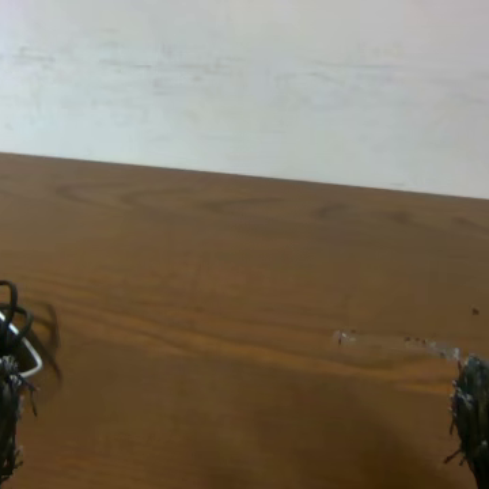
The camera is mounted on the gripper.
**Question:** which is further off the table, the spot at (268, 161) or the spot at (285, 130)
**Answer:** The spot at (285, 130)

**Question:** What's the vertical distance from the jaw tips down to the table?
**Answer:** 162 mm

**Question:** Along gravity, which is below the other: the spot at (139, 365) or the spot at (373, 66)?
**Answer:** The spot at (139, 365)

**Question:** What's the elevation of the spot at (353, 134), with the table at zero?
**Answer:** 69 mm

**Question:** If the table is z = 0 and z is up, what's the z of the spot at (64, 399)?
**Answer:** 0 mm

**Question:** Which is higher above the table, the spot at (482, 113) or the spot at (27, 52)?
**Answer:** The spot at (27, 52)

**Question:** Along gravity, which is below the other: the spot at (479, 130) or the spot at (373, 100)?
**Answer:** The spot at (479, 130)

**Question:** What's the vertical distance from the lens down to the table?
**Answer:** 242 mm

